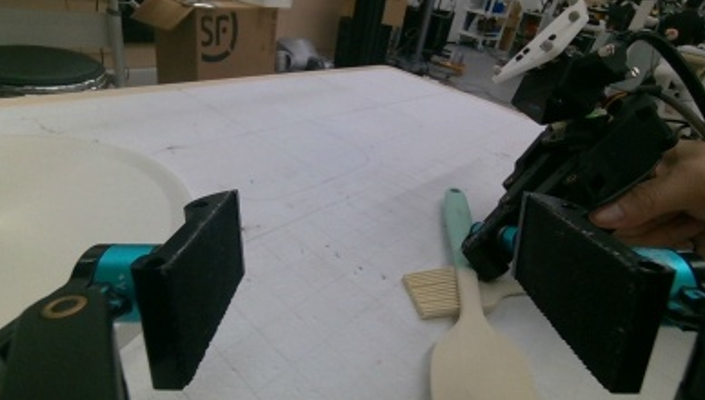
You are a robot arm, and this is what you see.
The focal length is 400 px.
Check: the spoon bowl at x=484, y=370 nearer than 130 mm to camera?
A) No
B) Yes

A) No

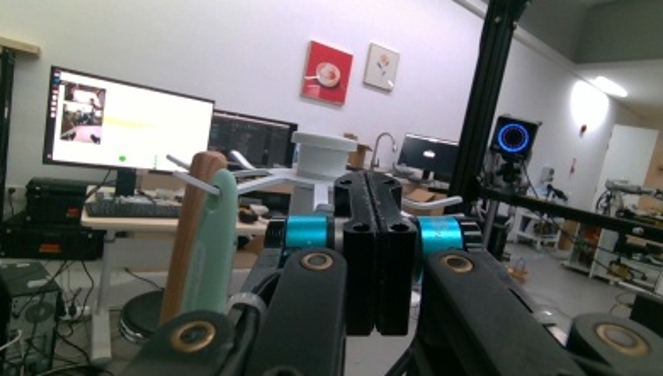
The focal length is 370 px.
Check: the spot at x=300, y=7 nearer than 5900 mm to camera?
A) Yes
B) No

A) Yes

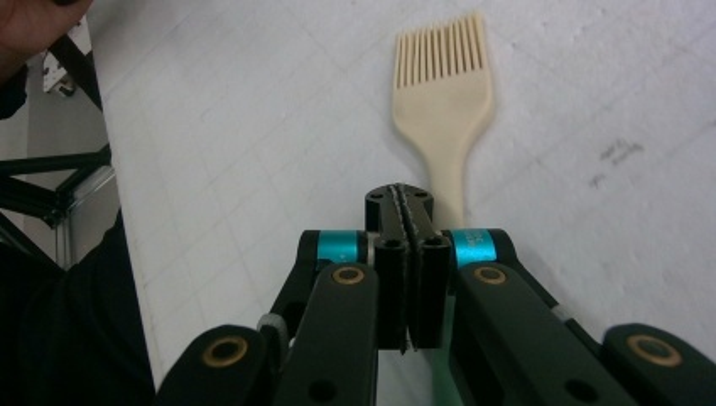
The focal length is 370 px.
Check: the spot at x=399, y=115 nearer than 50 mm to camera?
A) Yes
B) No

B) No

